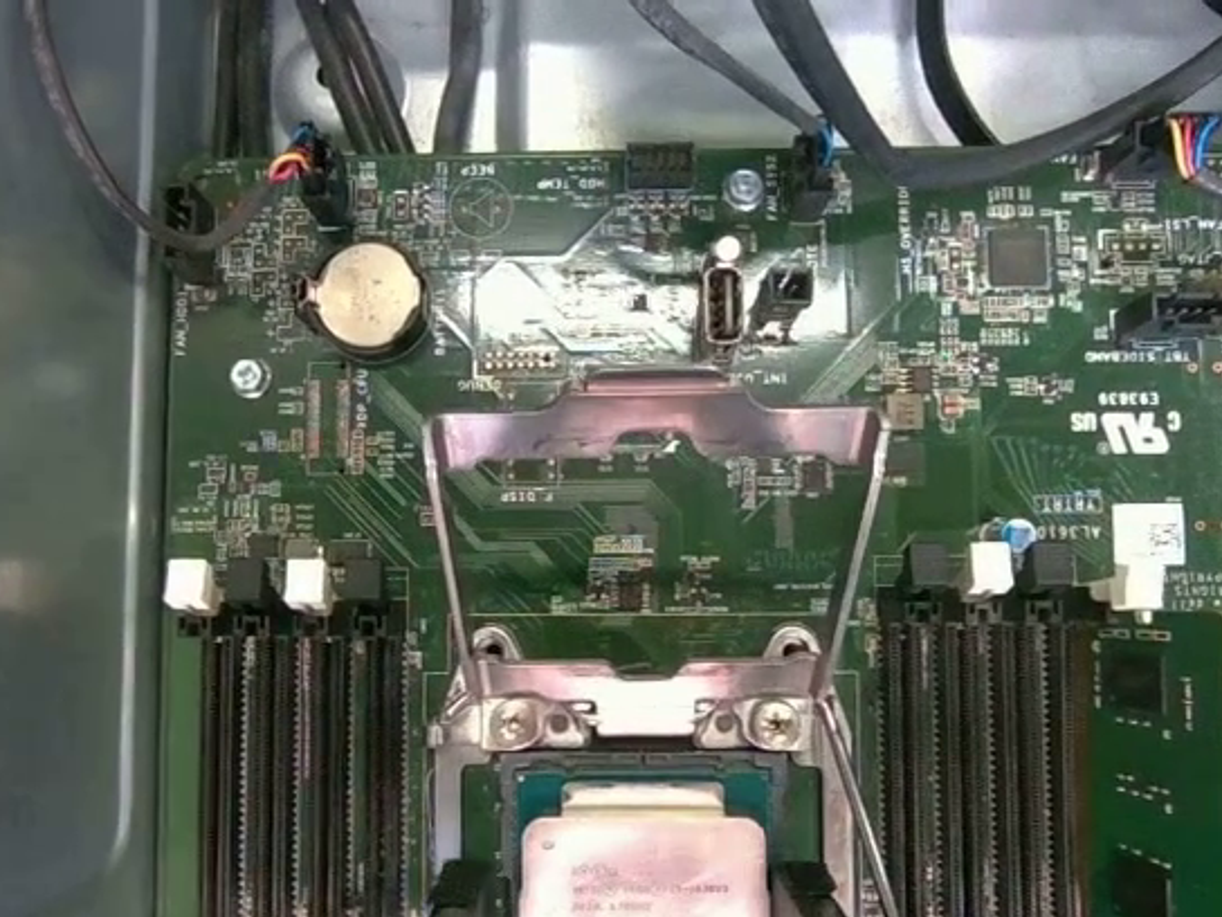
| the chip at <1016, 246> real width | 0.5 inches. |
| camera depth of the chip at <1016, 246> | 6.6 inches. |
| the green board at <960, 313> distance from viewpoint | 6.6 inches. |
